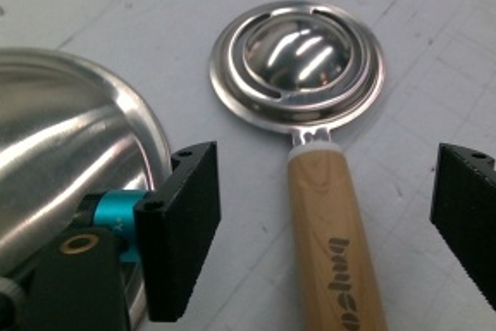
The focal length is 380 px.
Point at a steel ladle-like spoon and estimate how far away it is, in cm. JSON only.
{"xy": [297, 71], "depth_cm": 15.3}
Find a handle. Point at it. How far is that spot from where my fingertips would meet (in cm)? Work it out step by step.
Where the fingertips would meet: at (323, 174), depth ≈ 11.4 cm
Handle: at (343, 304), depth ≈ 10.5 cm
Forward = object depth − fingertip depth = 10.5 − 11.4 = -0.9 cm
Right of the fingertips ≈ 0.5 cm
Down from the fingertips ≈ 3.6 cm
Straight-line distance = √(forward² + right² + down²) = √((-0.9)² + 0.5² + 3.6²) = 3.7 cm
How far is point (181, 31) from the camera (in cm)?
16.9
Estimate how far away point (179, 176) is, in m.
0.080
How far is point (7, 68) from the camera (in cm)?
15.2
